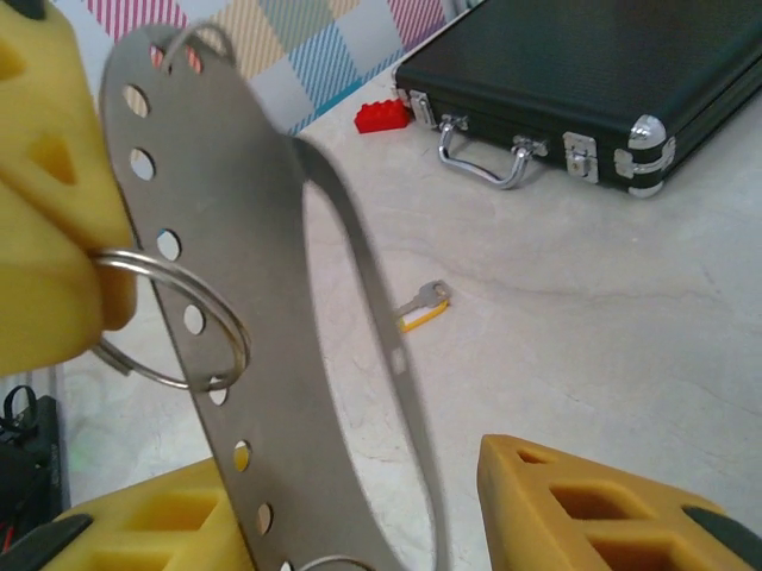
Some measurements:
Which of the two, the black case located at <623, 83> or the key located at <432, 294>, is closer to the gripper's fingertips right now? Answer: key
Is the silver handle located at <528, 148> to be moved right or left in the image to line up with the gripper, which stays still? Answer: left
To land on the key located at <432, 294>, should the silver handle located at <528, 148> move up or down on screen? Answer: down
